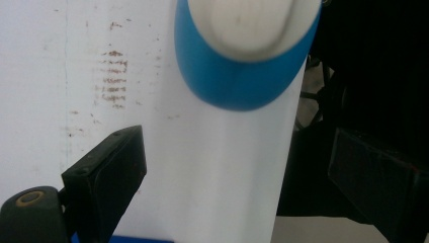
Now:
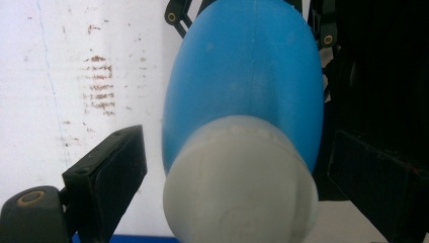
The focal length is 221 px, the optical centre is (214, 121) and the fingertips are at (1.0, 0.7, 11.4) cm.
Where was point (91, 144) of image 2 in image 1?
[96, 136]
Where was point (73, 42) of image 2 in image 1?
[94, 36]
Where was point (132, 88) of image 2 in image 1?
[144, 84]
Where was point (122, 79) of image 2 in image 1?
[136, 75]
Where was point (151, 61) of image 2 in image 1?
[165, 60]
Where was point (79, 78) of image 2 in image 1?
[94, 70]
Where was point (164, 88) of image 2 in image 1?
[175, 87]
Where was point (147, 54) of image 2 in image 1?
[162, 53]
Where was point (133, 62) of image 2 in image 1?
[148, 59]
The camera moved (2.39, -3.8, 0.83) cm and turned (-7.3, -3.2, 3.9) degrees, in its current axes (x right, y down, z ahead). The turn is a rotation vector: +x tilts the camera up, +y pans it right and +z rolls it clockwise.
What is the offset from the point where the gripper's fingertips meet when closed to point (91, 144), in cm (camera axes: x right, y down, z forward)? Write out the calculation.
Match in image 1: (96, 136)
Lens distortion: small
Corrected for the turn = (96, 136) rotated by (7.3, 3.2, -3.9) degrees = (112, 115)
Disparity in y = 115 - 144 = -29 px
Pixels from centre = 115 - 121 = -6 px
Depth = (focal length * move down - pixels from centre * move ahead) / disparity = (221 * (-3.8) - (-6) * 0.83) / (-29) = (-839.8 - (-4.98)) / (-29) = -834.82 / (-29) = 28.8 cm
Right of the camera: about -16.2 cm
Down from the camera: about 2.9 cm
From the fingertips = (right, down, depth) - fingertips = (-16.2, 2.9, 28.8) - (1.0, 0.7, 11.4) = (-17.2, 2.2, 17.4) cm
Between the fingers? no
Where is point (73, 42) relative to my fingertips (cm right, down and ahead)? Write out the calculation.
Match in image 1: (94, 36)
Lens distortion: small
Corrected for the turn = (94, 36) rotated by (7.3, 3.2, -3.9) degrees = (97, 13)
Disparity in y = 13 - 42 = -29 px
Pixels from centre = 13 - 121 = -108 px
Depth = (focal length * move down - pixels from centre * move ahead) / disparity = (221 * (-3.8) - (-108) * 0.83) / (-29) = (-839.8 - (-89.64)) / (-29) = -750.16 / (-29) = 25.9 cm
Right of the camera: about -16.8 cm
Down from the camera: about -9.5 cm
From the fingertips = (right, down, depth) - fingertips = (-16.8, -9.5, 25.9) - (1.0, 0.7, 11.4) = (-17.8, -10.2, 14.5) cm
Between the fingers? no
